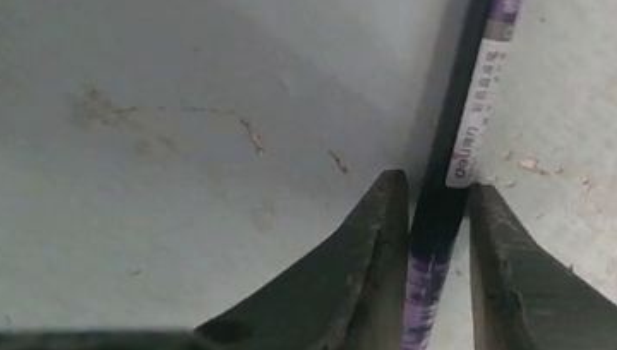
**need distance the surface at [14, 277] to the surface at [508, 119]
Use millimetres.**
Measured in 3D, the distance from the surface at [14, 277] to the surface at [508, 119] is 119 mm.

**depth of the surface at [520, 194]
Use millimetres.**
The scene depth at the surface at [520, 194] is 147 mm.

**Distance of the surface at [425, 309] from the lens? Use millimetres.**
The range from the camera to the surface at [425, 309] is 160 mm.

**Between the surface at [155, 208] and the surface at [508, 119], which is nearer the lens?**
Of the two, the surface at [508, 119] and the surface at [155, 208], the one nearest the camera is the surface at [508, 119].

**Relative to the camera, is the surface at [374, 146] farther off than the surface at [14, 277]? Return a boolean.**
False

